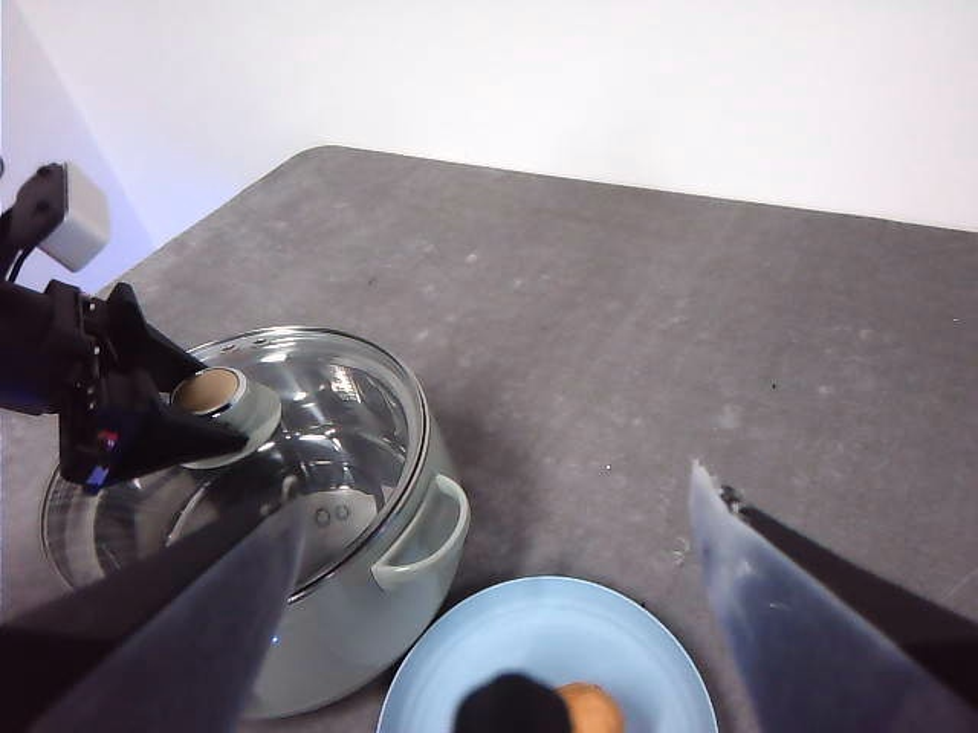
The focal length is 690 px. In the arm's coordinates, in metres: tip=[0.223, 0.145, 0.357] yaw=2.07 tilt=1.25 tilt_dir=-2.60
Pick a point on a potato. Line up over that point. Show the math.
Potato: pixel (595, 710)
Going straight down, the gripper lands: below the picture
Offset right in the picture: about 0.023 m
Offset up in the picture: about 0.082 m
Picture right, in the arm's axes = (cos(yaw), sin(yaw)) = (cos(2.07), sin(2.07)) = (-0.479, 0.878)
Picture up, in the arm's axes = (-sin(yaw), cos(yaw)) = (-0.878, -0.479)
Move = offset right * picture right + offset up * picture up = 0.023 * (-0.479, 0.878) + 0.082 * (-0.878, -0.479) = (-0.083, -0.019) m
Target = tip + move = (0.223, 0.145) + (-0.083, -0.019) = (0.140, 0.126) m
Distance to move = sqrt((-0.083)^2 + (-0.019)^2) = 0.085 m
Already lined up (within 0.02 m)? 0.085 >= 0.02, so no
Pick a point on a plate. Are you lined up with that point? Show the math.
Plate: pixel (460, 672)
Going straight down, the gripper lands: below the picture
Offset right in the picture: about -0.059 m
Offset up in the picture: about 0.131 m
Picture right, in the arm's axes = (cos(yaw), sin(yaw)) = (cos(2.07), sin(2.07)) = (-0.479, 0.878)
Picture up, in the arm's axes = (-sin(yaw), cos(yaw)) = (-0.878, -0.479)
Move = offset right * picture right + offset up * picture up = -0.059 * (-0.479, 0.878) + 0.131 * (-0.878, -0.479) = (-0.087, -0.115) m
Target = tip + move = (0.223, 0.145) + (-0.087, -0.115) = (0.136, 0.030) m
Distance to move = sqrt((-0.087)^2 + (-0.115)^2) = 0.144 m
Lined up (within 0.02 m)? 0.144 >= 0.02, so no
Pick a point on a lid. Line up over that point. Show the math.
Lid: pixel (353, 414)
Going straight down, the gripper lands: below the picture
Offset right in the picture: about -0.146 m
Offset up in the picture: about 0.307 m
Picture right, in the arm's axes = (cos(yaw), sin(yaw)) = (cos(2.07), sin(2.07)) = (-0.479, 0.878)
Picture up, in the arm's axes = (-sin(yaw), cos(yaw)) = (-0.878, -0.479)
Move = offset right * picture right + offset up * picture up = -0.146 * (-0.479, 0.878) + 0.307 * (-0.878, -0.479) = (-0.200, -0.275) m
Target = tip + move = (0.223, 0.145) + (-0.200, -0.275) = (0.023, -0.130) m
Distance to move = sqrt((-0.200)^2 + (-0.275)^2) = 0.340 m
Already lined up (within 0.02 m)? 0.340 >= 0.02, so no
